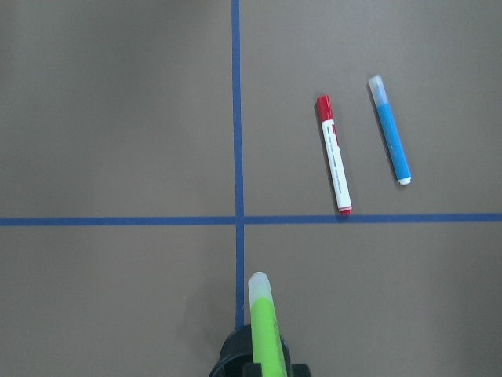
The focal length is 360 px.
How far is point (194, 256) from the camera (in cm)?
44.5
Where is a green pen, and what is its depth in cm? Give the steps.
Pixel: (267, 347)
Endpoints: (251, 328), (276, 323)
Apparent size = sqrt((276 - 251)**2 + (328 - 323)**2) = 25 px
True size ~ 1.4 cm
Distance from the camera = focal length * true size / apparent size = 360 * 1.4 / 25 = 20.2 cm
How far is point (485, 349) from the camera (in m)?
0.42
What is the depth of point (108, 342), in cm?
44.1
